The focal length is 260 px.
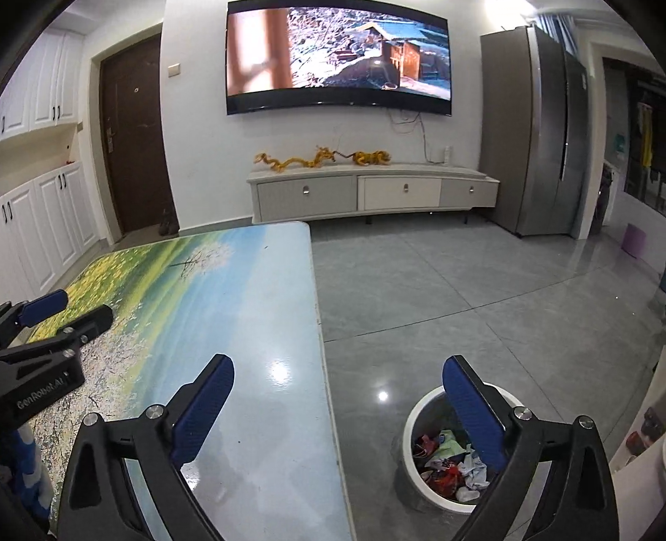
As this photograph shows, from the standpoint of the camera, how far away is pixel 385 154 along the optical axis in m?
1.561

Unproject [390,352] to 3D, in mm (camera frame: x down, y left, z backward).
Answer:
(261, -185, -796)

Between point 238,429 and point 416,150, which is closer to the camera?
point 238,429

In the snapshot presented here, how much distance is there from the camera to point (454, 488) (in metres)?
0.324

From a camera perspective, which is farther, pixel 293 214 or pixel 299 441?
pixel 293 214

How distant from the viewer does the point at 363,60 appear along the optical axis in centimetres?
126.2

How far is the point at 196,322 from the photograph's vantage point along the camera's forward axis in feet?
0.895

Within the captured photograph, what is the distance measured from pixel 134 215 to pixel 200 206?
3.636ft

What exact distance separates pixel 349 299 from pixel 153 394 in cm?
89.6

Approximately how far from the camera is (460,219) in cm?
186.7

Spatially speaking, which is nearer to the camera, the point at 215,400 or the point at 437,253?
the point at 215,400

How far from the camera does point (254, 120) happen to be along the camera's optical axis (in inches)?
55.27

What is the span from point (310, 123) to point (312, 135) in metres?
0.083

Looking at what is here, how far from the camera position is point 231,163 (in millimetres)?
1511

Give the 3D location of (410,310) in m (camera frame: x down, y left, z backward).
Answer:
(0.153, -0.298, -0.971)

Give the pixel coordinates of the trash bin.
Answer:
(421, 473)

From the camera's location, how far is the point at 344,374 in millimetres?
730

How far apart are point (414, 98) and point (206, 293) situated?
5.942 ft
